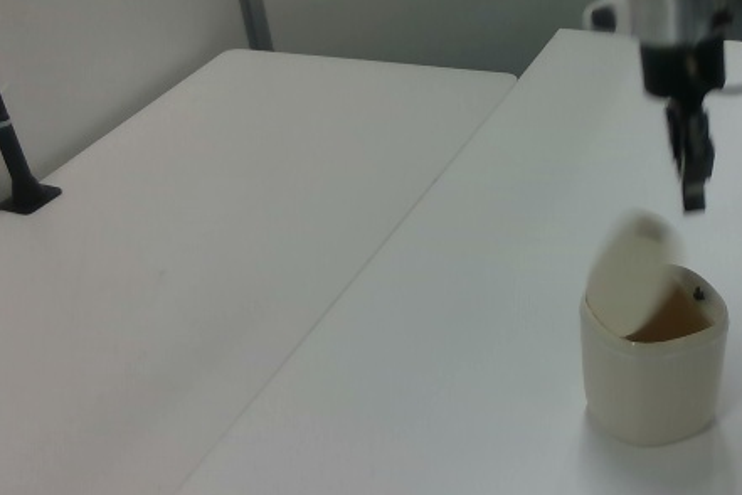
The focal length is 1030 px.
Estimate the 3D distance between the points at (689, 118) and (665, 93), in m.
0.031
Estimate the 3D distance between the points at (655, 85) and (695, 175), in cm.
9.6
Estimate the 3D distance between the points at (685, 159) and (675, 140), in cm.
4.3
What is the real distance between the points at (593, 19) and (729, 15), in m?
0.128
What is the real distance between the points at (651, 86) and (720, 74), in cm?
6.1
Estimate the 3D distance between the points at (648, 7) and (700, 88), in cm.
8.6
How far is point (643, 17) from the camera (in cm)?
87.1
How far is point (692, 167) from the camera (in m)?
0.919
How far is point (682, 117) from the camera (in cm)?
90.9
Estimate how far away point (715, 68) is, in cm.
89.5
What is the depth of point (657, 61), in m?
0.892
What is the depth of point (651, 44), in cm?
91.3
